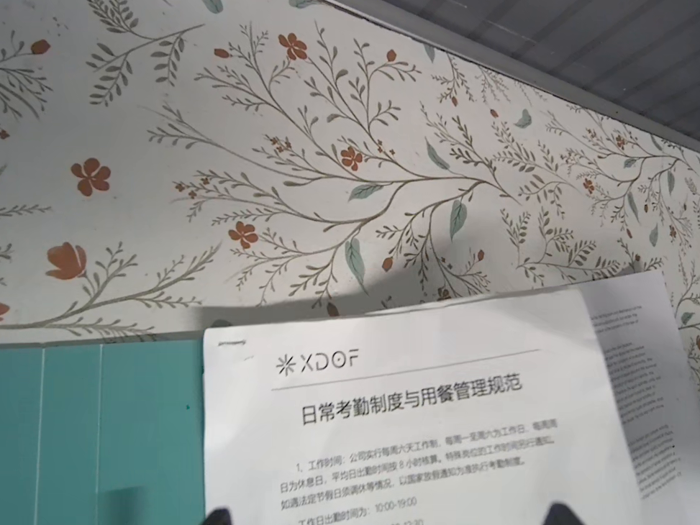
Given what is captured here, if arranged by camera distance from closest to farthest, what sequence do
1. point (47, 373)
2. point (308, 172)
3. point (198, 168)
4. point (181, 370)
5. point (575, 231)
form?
point (47, 373)
point (181, 370)
point (198, 168)
point (308, 172)
point (575, 231)

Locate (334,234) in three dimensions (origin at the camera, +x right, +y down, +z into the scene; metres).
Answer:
(-0.008, -0.016, 0.296)

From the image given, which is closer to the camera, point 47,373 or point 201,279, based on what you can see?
point 47,373

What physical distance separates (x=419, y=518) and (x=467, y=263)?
0.17 meters

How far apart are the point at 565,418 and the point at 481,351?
0.05 meters

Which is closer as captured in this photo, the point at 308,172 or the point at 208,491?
the point at 208,491

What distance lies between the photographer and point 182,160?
26.2 cm

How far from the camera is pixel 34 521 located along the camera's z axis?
0.20 metres

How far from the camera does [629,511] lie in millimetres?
231

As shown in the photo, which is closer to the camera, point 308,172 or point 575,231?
point 308,172

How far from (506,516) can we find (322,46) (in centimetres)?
28.4

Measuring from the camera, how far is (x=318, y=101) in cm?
31.4

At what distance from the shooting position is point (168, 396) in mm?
230

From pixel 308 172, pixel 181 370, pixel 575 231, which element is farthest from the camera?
pixel 575 231

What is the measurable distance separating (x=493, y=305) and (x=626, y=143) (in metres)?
0.35

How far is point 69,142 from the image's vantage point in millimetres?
238

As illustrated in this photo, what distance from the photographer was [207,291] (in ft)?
0.82

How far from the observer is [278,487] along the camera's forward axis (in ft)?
0.77

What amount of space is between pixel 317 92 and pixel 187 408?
194 mm

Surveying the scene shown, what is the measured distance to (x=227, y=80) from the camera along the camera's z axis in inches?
11.27

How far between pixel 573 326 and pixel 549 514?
190mm

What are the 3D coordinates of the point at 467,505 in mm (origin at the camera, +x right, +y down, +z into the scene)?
(58, 110, 232)

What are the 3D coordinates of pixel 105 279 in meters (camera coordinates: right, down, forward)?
(-0.110, 0.007, 0.231)
